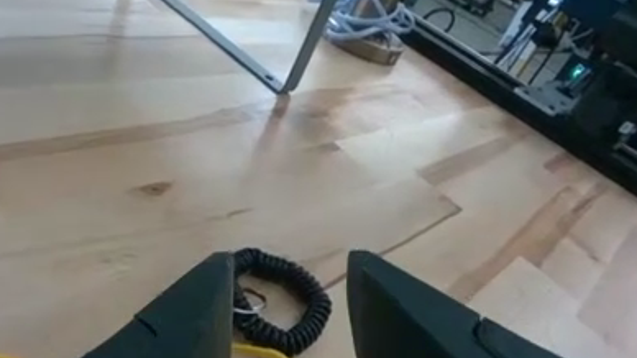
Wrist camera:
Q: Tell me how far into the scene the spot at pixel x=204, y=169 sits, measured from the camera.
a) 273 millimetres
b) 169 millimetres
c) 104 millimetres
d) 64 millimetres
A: a
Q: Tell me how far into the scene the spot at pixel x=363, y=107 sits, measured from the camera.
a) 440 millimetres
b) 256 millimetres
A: a
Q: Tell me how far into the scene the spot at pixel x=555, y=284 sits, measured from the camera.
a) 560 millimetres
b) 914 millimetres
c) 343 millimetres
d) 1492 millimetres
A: c
